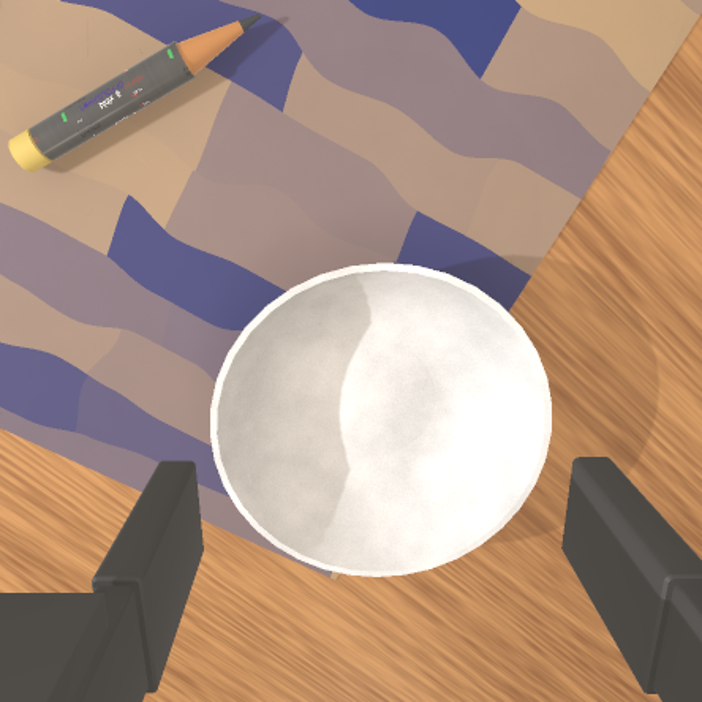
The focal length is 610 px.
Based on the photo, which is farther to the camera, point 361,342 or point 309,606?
point 309,606

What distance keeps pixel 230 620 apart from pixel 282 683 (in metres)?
0.055

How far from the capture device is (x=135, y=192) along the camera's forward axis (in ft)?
0.908

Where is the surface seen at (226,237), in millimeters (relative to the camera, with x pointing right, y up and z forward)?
(-58, 53, 284)

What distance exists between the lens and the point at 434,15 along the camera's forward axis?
0.261 m

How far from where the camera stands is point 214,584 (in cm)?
34.1

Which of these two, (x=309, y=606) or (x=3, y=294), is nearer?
(x=3, y=294)

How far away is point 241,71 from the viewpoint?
26.4 centimetres

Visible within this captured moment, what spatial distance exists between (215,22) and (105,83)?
53mm

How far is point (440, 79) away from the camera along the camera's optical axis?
0.881ft

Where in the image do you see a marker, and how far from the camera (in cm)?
(122, 97), 25.1 cm

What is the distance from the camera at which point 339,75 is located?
0.873ft

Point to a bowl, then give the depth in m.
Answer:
(381, 419), 0.309 m

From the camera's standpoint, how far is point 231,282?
290mm

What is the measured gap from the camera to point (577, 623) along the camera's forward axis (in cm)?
35.7

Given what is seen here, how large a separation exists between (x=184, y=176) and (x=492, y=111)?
0.458 ft

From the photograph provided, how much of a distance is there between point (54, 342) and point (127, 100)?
12.1 centimetres

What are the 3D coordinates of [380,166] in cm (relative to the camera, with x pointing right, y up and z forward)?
(1.3, 8.3, 27.8)
